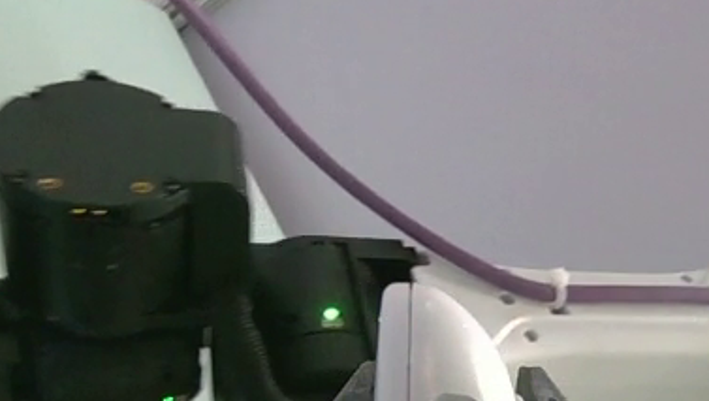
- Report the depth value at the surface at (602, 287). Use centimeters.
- 33.2 centimeters
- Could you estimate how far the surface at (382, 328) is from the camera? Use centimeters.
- 10.7 centimeters
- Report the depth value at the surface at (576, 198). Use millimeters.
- 878 millimeters
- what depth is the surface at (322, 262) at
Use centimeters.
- 30.9 centimeters
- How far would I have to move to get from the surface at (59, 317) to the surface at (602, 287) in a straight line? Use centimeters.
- 20.8 centimeters
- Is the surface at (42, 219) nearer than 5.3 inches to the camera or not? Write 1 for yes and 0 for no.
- 0
